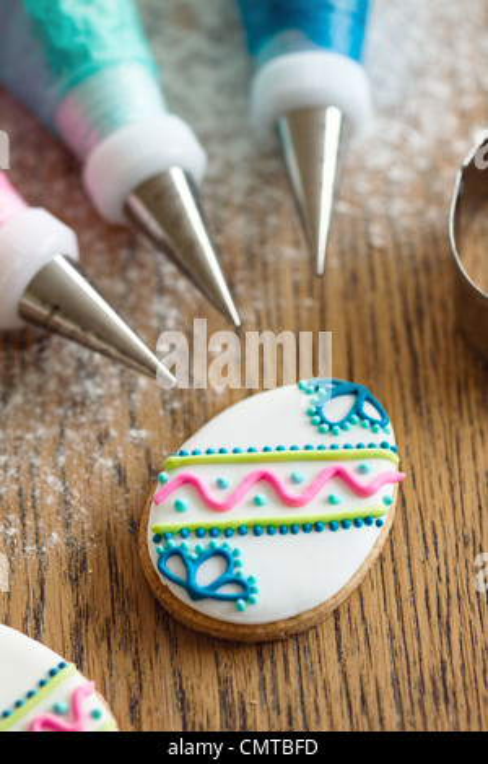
In reality, the decorated sugar cookie located at 272,511 is 4.9 cm wide.
Width-wise, the baked cookie base located at 252,629 comes in at 4.3 cm.
The image puts the pink icing on cookie located at 278,488 at a depth of 31.6 cm.
The distance from the camera to the green icing stripe located at 270,520 comes out to 31.1 cm.
